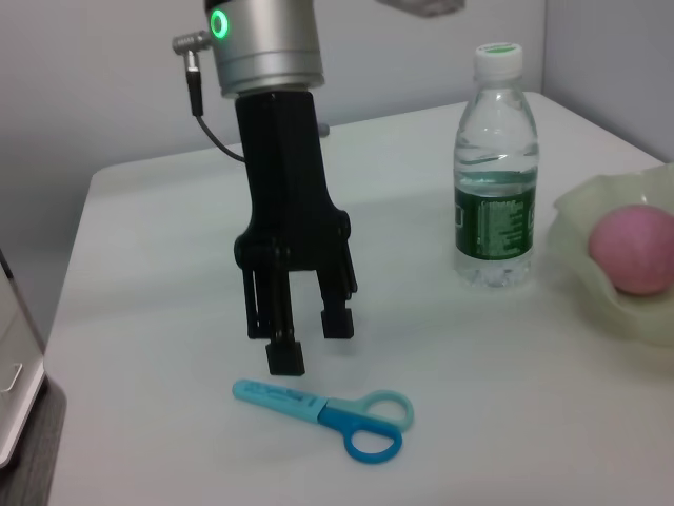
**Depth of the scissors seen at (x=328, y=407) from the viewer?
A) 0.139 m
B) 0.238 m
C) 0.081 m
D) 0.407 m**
D

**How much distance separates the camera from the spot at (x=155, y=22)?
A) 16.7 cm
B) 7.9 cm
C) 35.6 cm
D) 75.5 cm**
D

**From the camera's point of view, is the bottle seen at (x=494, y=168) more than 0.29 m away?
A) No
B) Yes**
B

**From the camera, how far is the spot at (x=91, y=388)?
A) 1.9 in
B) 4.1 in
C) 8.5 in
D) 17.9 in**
D

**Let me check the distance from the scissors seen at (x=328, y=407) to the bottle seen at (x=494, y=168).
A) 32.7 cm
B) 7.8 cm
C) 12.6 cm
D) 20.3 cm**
D

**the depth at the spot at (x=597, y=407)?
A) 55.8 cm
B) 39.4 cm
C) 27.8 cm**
B

